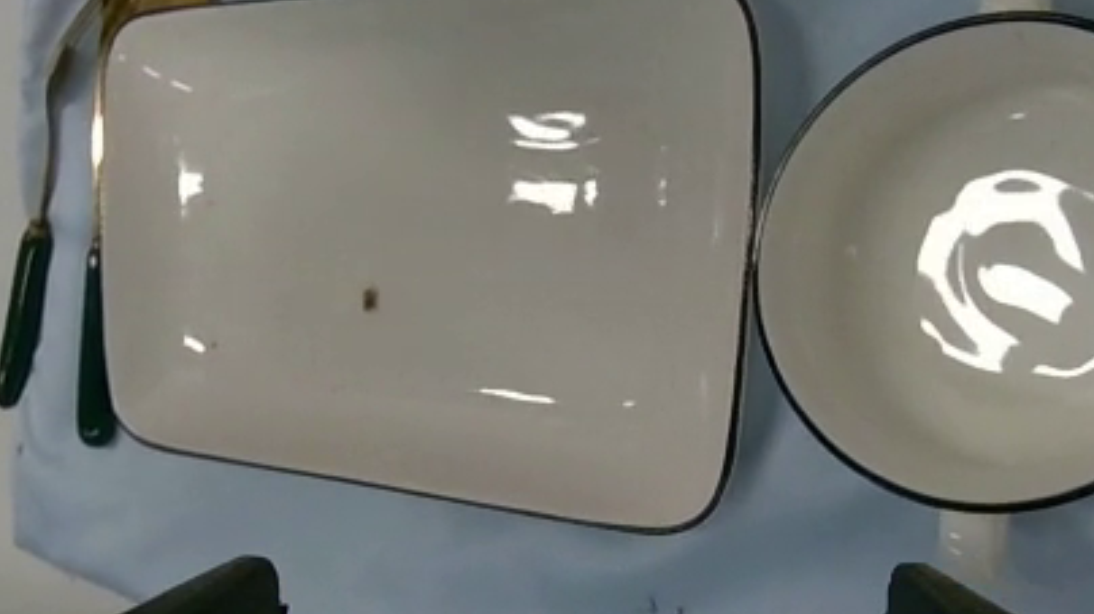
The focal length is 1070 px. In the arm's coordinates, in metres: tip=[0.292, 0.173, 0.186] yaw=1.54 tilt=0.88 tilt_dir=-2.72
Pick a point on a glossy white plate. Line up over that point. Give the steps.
Glossy white plate: pixel (429, 225)
Spot straight below the gripper: (880, 463)
Offset right in the picture: about -0.144 m
Offset up in the picture: about 0.070 m
Picture right, in the arm's axes = (cos(yaw), sin(yaw)) = (cos(1.54), sin(1.54)) = (0.031, 1.000)
Picture up, in the arm's axes = (-sin(yaw), cos(yaw)) = (-1.000, 0.031)
Move = offset right * picture right + offset up * picture up = -0.144 * (0.031, 1.000) + 0.070 * (-1.000, 0.031) = (-0.074, -0.142) m
Goal = tip + move = (0.292, 0.173) + (-0.074, -0.142) = (0.218, 0.031) m
Distance to move = sqrt((-0.074)^2 + (-0.142)^2) = 0.160 m
Lined up before moving (within 0.02 m)? 0.160 >= 0.02, so no
